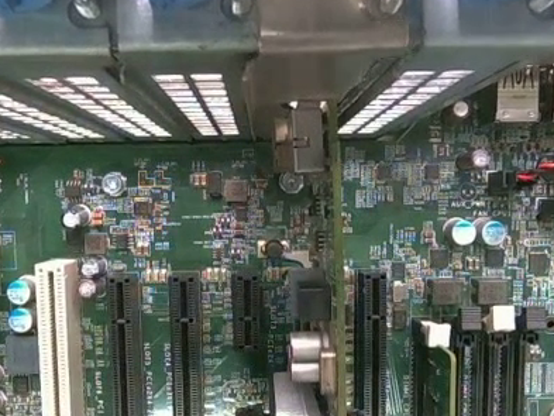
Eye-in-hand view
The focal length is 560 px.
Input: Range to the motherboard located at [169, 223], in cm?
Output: 18.4
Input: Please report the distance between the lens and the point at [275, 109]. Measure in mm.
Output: 120
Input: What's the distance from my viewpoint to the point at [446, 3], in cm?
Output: 7.6
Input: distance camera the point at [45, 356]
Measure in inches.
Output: 6.7
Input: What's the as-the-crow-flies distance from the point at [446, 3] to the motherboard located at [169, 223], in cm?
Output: 12.7
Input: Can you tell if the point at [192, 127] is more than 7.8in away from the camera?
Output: no
